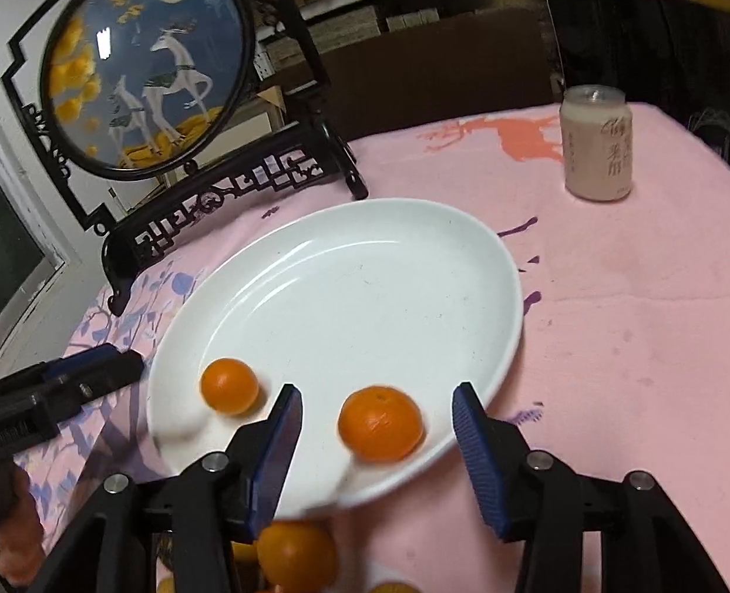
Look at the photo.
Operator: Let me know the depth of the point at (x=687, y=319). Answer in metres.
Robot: 0.148 m, roughly.
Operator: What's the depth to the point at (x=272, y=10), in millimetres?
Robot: It's 312 mm away.
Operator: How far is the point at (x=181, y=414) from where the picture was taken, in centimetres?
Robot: It's 21.4 cm away.
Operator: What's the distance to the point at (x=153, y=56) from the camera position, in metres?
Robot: 0.304 m from the camera.
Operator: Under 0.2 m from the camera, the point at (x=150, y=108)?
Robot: Nope
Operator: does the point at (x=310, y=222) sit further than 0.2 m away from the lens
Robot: Yep
